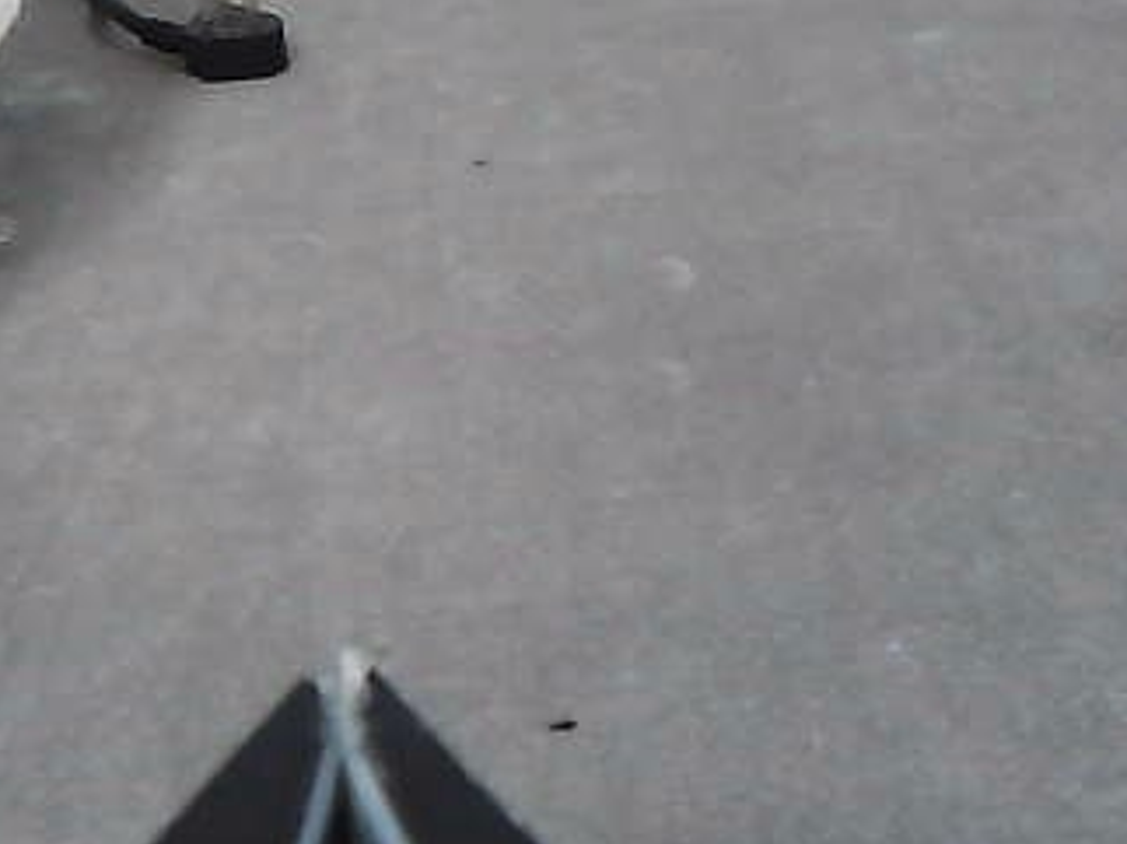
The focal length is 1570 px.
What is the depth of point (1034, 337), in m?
0.390
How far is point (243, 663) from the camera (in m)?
0.308
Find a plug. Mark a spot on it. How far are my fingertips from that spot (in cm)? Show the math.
Where the fingertips would meet: at (352, 712), depth ~ 13.4 cm
Plug: at (236, 43), depth ~ 55.8 cm
Forward = object depth - fingertip depth = 55.8 - 13.4 = 42.4 cm
Right of the fingertips ~ -4.1 cm
Down from the fingertips ~ -15.5 cm
Distance = sqrt(forward**2 + right**2 + down**2) = sqrt(42.4**2 + (-4.1)**2 + (-15.5)**2) = 45.3 cm
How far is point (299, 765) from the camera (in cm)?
10.9
